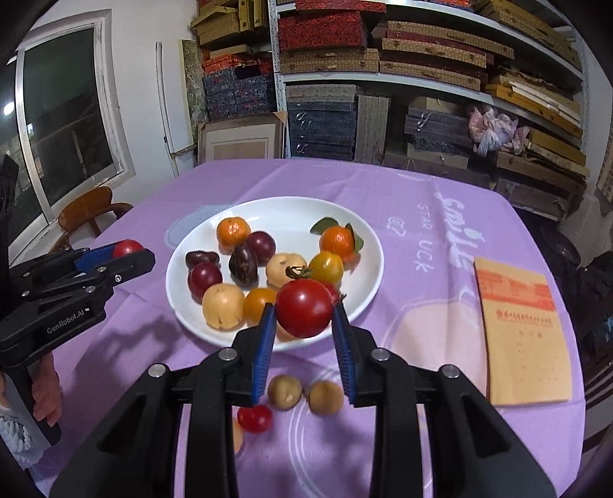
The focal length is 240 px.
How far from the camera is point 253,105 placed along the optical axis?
49.45 inches

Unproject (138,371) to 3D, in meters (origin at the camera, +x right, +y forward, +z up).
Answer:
(-0.175, 0.181, -0.126)

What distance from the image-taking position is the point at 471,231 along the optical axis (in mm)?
332

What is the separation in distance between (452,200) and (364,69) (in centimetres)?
90.8

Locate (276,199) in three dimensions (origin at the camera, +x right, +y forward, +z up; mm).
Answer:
(-42, 363, 83)

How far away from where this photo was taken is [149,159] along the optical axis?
114.0cm

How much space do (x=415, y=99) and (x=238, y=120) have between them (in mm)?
1036

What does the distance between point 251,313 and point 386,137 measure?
1.250m

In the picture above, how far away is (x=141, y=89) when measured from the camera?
2.889ft

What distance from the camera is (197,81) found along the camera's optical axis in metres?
1.194

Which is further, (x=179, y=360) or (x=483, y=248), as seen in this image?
(x=483, y=248)

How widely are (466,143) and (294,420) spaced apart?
1.313 m

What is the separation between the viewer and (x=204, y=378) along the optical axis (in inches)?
2.51

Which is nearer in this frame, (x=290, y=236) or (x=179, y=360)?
(x=179, y=360)

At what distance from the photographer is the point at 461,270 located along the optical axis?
260mm

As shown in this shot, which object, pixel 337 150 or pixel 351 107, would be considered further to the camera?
pixel 337 150

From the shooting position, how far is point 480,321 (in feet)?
0.662
